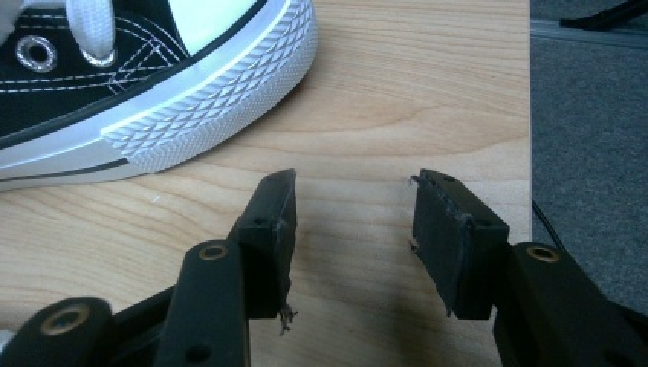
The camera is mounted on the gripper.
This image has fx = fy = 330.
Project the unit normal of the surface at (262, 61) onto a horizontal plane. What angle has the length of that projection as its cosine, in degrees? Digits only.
19

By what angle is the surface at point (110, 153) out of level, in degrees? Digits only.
89

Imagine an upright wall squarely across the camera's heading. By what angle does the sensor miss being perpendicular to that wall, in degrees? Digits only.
30

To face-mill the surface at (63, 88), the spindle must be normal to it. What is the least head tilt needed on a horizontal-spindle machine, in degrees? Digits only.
40

